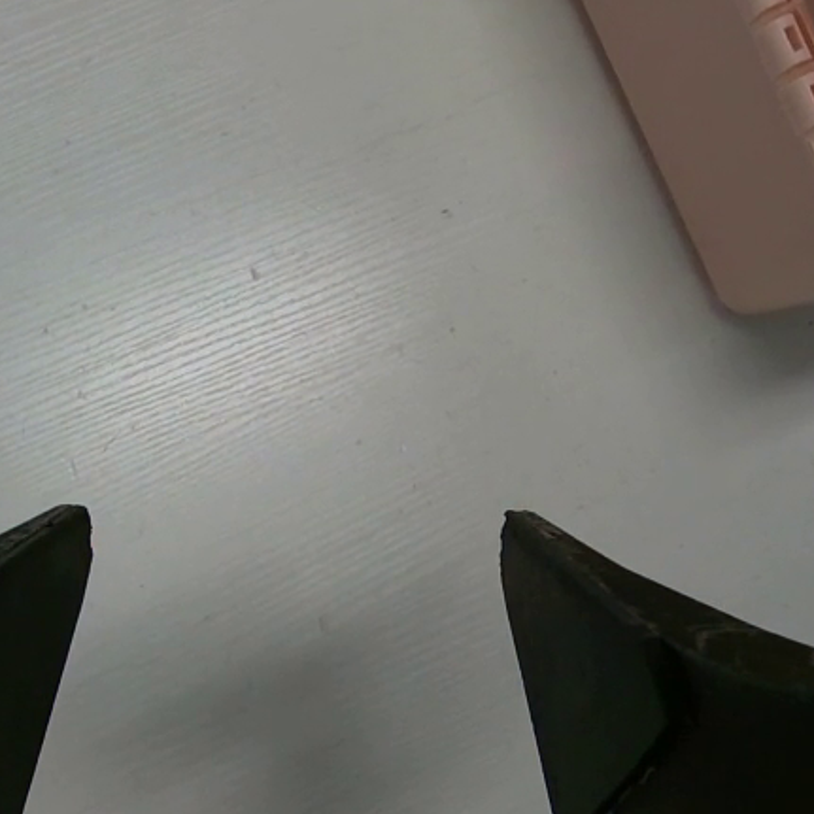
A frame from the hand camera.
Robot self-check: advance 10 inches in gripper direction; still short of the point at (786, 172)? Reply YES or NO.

NO

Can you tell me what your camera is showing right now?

My two dark gripper fingers are over a pale grey surface, with part of a pinkish plastic object at the upper right.

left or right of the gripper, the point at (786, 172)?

right

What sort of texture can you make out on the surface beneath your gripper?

It has fine, roughly parallel lines like wood grain, with a few small specks.

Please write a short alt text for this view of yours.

Dark gripper fingers above a mostly bare pale surface, with the corner of a pink plastic object in view.

